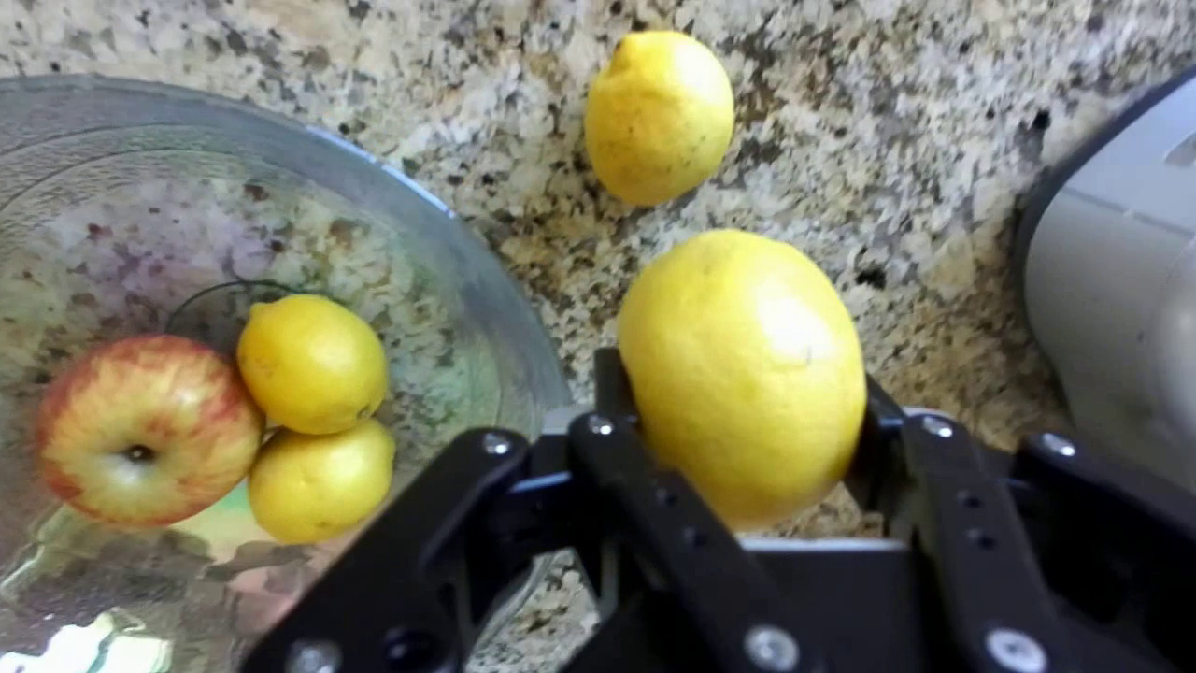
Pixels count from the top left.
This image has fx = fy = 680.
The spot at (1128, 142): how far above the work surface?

Roughly 3.7 cm.

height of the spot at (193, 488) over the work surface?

Roughly 7.8 cm.

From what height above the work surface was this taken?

Roughly 32.5 cm.

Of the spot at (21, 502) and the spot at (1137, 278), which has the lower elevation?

The spot at (21, 502).

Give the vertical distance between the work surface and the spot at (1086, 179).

Roughly 3.6 cm.

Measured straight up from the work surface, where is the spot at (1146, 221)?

Roughly 7.8 cm.

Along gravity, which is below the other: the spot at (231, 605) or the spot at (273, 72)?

The spot at (273, 72).

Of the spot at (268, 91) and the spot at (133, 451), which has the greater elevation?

The spot at (133, 451).

